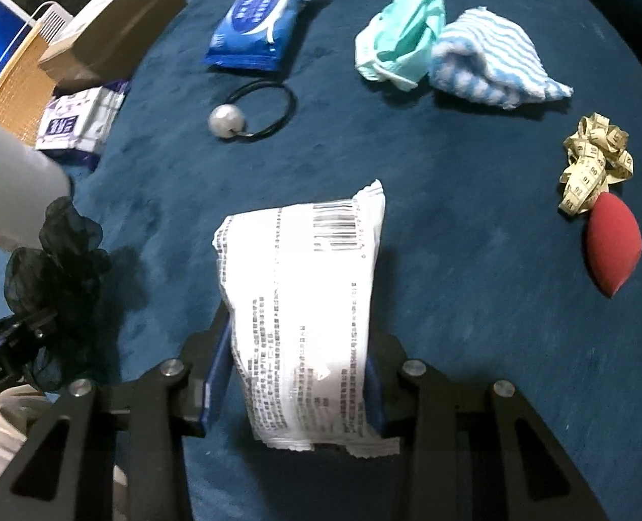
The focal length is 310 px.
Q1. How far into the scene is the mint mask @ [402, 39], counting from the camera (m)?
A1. 0.140 m.

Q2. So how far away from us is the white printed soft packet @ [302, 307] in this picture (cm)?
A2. 9.5 cm.

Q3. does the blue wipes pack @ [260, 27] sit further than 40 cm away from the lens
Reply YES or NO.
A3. NO.

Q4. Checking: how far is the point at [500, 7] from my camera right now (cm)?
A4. 17.3 cm.

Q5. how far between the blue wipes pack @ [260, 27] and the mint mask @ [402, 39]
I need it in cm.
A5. 10.6 cm.

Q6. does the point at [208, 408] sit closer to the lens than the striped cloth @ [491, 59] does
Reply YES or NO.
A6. YES.

